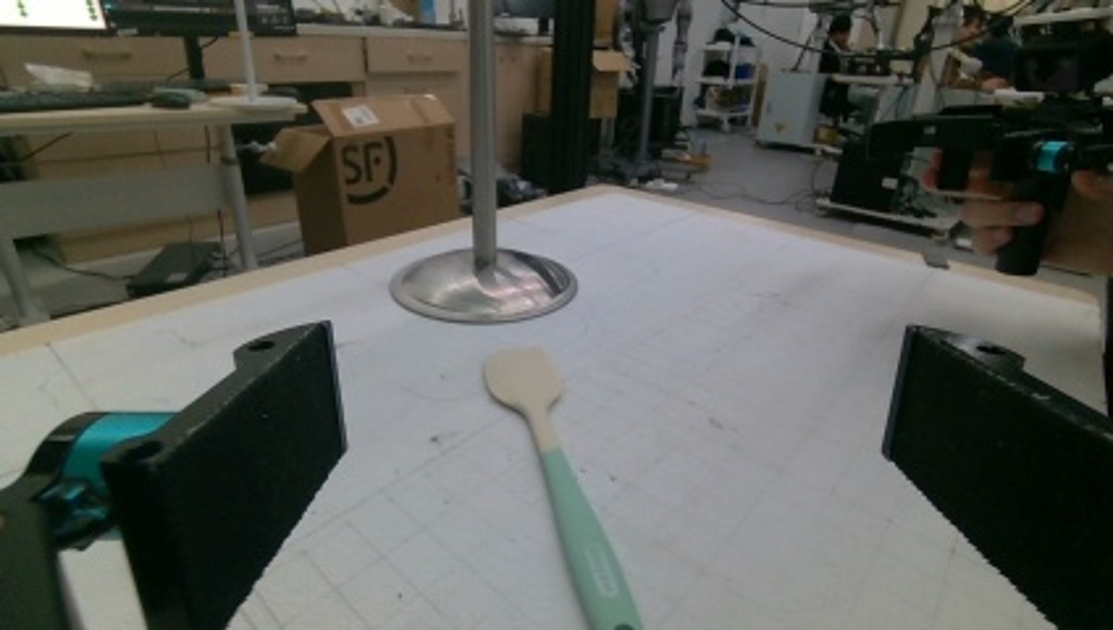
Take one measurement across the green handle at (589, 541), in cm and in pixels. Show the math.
Real size ≈ 1.7 cm
Edge pixels: (565, 551), (604, 535)
Size in the image = √((604 - 565)² + (551 - 535)²) = 42 px
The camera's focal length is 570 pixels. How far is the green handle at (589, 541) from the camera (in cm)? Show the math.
Depth = focal length × real size / size in the image = 570 × 1.7 / 42 = 23.1 cm
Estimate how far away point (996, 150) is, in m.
0.36
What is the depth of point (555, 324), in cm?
40.6
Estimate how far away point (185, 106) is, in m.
1.38
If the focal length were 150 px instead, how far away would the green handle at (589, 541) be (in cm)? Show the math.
Depth = focal length × real size / size in the image = 150 × 1.7 / 42 = 6.1 cm
